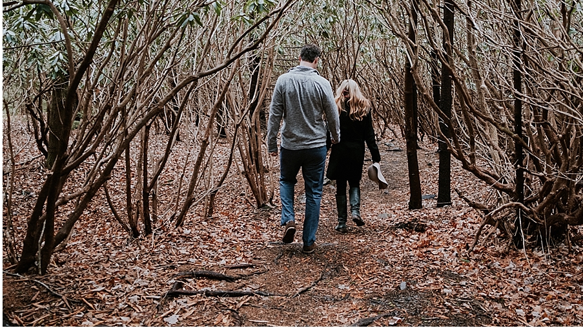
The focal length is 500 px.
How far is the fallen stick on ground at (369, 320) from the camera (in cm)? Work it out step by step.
Opposite edges: (351, 325), (393, 314)
Real size ≈ 30.6 cm
Size in pixels = √((393 - 351)² + (325 - 314)²) = 43 px
Depth = focal length · real size / size in pixels = 500 · 30.6 / 43 = 355.8 cm
